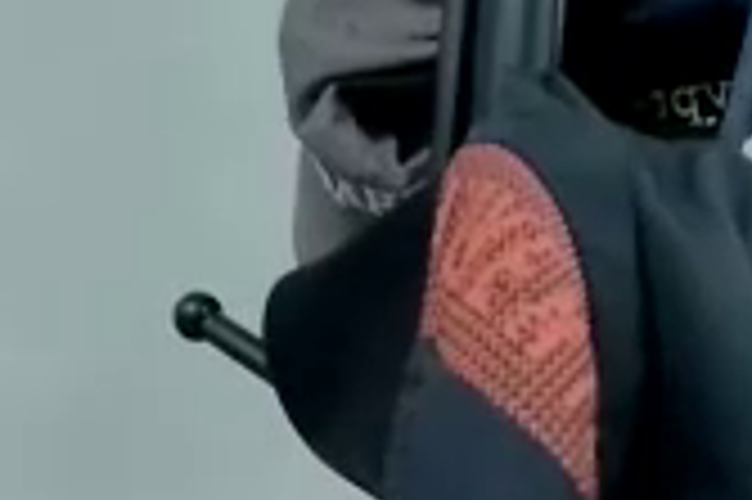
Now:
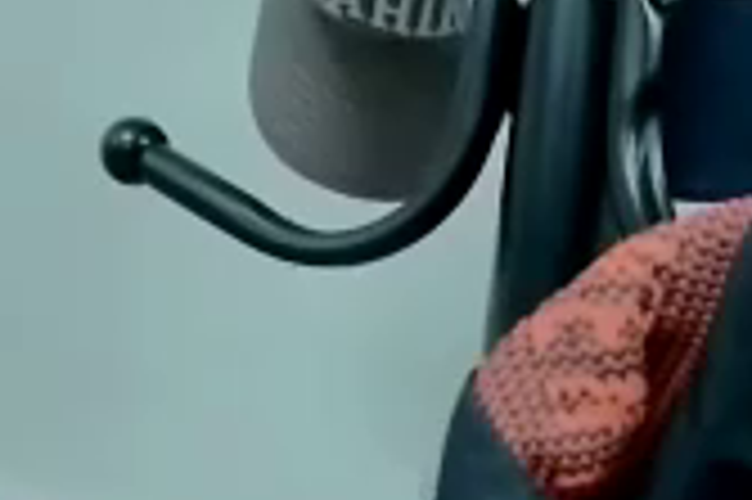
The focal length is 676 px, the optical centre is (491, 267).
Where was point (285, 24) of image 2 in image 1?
[314, 214]
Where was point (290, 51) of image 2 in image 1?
[318, 217]
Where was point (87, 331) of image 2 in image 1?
[175, 419]
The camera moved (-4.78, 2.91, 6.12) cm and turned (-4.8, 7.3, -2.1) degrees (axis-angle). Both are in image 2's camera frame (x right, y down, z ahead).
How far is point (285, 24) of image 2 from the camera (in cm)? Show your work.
Match in image 1: (314, 214)
Lens distortion: too large to triangulate
Depth ≈ 25.2 cm
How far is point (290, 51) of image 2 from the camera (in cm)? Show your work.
Match in image 1: (318, 217)
Lens distortion: too large to triangulate
Depth ≈ 25.8 cm
